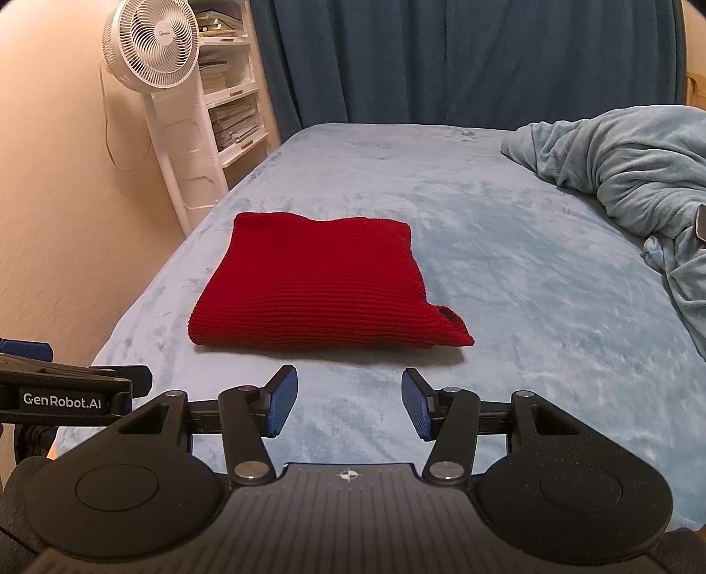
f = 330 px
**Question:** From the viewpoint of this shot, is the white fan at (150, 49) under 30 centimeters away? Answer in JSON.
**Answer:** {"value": false}

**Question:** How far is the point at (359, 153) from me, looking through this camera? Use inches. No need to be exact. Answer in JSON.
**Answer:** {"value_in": 40}

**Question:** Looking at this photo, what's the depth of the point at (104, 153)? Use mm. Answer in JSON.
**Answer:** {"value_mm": 753}

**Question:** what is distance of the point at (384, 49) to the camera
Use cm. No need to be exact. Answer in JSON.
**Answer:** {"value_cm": 106}

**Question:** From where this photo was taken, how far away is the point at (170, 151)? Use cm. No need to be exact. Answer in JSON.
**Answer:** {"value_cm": 99}

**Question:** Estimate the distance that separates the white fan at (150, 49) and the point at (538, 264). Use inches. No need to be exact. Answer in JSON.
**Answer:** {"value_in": 40}

